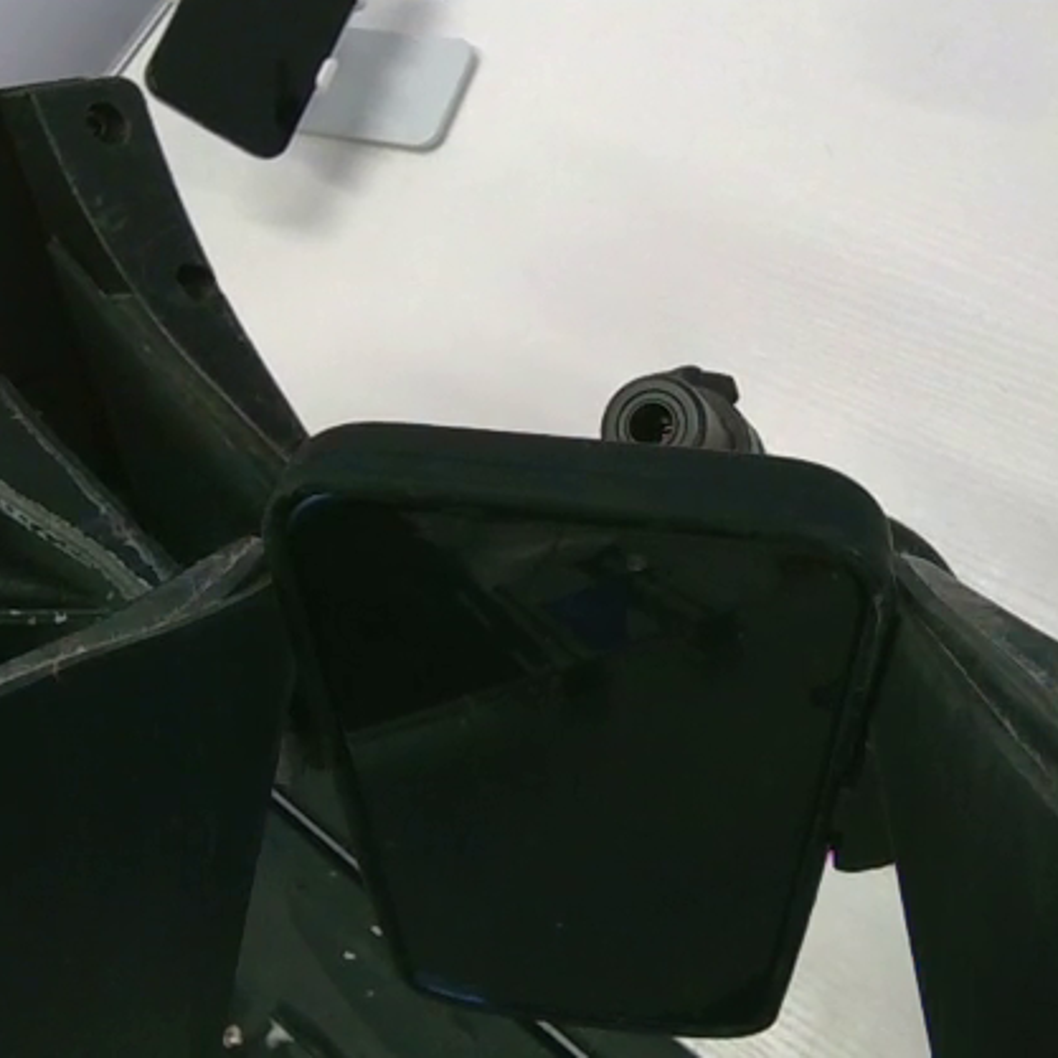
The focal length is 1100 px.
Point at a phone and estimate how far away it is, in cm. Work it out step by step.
Position in the image: (584, 792)
Edge pixels: (305, 713), (864, 753)
Apparent size = √((864 - 305)² + (753 - 713)²) = 560 px
Actual size ≈ 6.9 cm
Distance = focal length · actual size / apparent size = 1100 · 6.9 / 560 = 13.6 cm
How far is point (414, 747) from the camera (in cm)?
13.8
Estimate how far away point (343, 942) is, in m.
0.439
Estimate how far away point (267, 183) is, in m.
0.592
